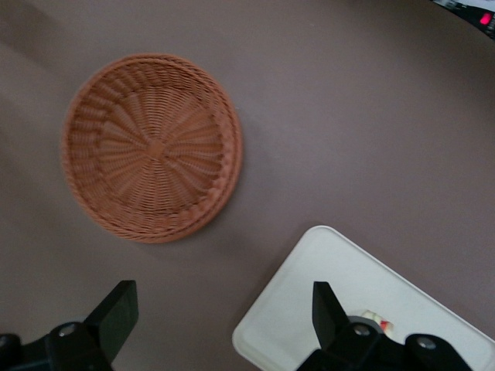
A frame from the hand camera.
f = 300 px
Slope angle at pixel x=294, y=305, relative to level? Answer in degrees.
0°
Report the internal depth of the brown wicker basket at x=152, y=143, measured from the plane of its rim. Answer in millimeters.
47 millimetres
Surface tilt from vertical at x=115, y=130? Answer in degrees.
90°
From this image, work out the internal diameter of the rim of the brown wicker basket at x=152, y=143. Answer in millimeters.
273 millimetres
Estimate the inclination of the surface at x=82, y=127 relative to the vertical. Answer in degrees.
34°
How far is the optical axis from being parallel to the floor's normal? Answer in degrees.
5°
